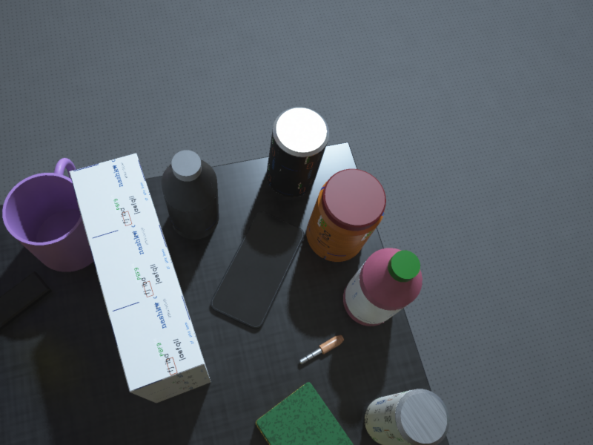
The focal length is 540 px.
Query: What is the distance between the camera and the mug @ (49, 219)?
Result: 67 cm
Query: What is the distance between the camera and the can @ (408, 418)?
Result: 51 cm
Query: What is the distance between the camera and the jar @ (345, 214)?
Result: 59 cm
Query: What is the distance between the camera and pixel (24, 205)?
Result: 61 cm
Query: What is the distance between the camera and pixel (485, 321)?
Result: 139 cm
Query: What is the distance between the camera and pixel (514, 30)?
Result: 176 cm
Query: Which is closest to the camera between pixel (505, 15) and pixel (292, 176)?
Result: pixel (292, 176)
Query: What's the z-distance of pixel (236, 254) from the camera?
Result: 68 cm
